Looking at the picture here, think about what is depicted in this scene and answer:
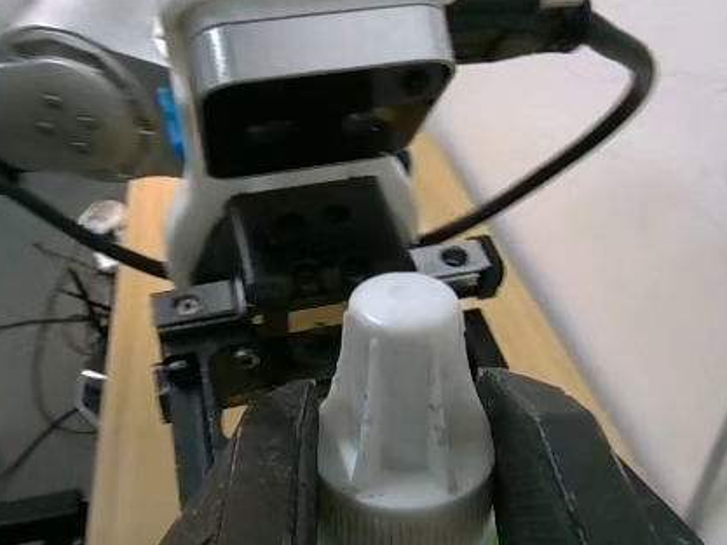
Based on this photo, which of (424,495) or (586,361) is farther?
(586,361)

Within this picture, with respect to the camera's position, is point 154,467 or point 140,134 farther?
point 154,467

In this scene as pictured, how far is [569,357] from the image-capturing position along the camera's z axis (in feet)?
1.39

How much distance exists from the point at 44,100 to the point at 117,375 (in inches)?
8.87

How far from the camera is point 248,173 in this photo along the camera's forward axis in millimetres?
157

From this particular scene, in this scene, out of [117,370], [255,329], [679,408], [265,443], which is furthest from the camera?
[117,370]

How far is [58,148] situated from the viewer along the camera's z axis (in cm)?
23.3

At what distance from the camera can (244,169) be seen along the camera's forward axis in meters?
0.15

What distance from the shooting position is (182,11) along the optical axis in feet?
0.36

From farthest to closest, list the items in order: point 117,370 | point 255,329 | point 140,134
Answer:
point 117,370, point 140,134, point 255,329

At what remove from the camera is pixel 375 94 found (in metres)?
0.13

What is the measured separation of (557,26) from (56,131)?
160mm

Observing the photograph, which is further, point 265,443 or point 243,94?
point 243,94

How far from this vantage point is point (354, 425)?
0.09 m

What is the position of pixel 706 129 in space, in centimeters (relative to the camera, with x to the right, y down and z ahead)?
(14.3, -5.9, 29.1)

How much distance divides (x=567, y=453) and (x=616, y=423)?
0.34 m

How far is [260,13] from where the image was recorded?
0.369 feet

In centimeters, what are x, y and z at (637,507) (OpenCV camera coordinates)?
(2.7, 2.3, 6.6)

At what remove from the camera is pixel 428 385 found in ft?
0.27

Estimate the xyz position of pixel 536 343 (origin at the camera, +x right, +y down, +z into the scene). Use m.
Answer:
(0.108, 0.046, 0.432)

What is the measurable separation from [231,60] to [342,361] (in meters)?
0.06

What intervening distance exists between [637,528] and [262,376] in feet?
0.36

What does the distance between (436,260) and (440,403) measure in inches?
3.77
